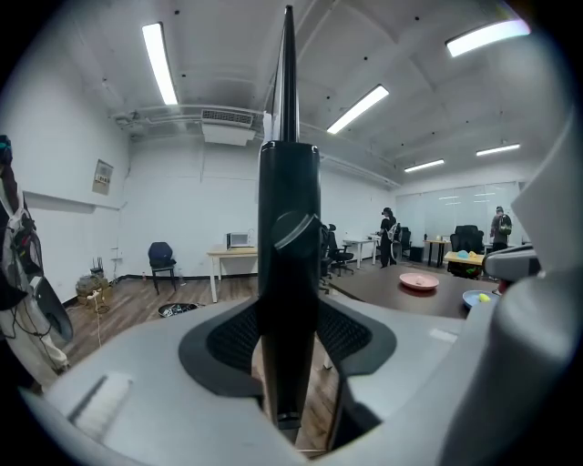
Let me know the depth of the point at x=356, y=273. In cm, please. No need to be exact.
Somewhere near 299 cm.
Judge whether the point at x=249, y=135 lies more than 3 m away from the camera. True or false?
false
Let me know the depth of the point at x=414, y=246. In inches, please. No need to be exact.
Estimated at 152 in.
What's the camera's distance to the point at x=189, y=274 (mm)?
Looks like 2326 mm.
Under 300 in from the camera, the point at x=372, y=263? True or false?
true
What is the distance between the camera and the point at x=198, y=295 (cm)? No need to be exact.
I'd estimate 182 cm.
